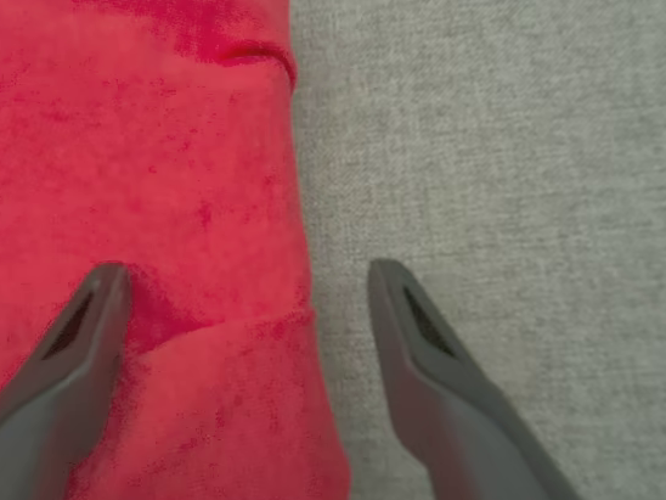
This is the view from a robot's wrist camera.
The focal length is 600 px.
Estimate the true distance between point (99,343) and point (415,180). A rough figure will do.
8 cm

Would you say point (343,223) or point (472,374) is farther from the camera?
Point (343,223)

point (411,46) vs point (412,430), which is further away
Point (411,46)

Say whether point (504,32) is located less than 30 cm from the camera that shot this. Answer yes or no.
Yes

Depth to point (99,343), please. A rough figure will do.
8 cm

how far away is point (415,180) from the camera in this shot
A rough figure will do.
13 cm

